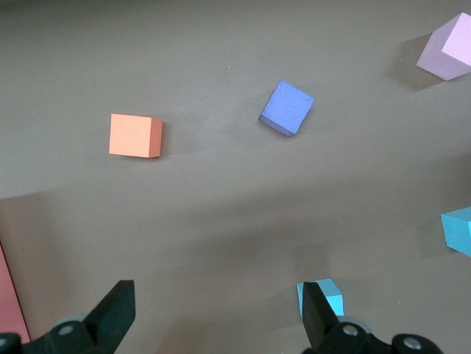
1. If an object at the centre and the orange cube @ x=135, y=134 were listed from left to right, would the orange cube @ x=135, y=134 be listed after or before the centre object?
before
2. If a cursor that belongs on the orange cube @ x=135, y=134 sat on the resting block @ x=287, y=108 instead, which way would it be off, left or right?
right
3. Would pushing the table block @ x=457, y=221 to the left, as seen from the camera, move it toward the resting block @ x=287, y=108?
yes
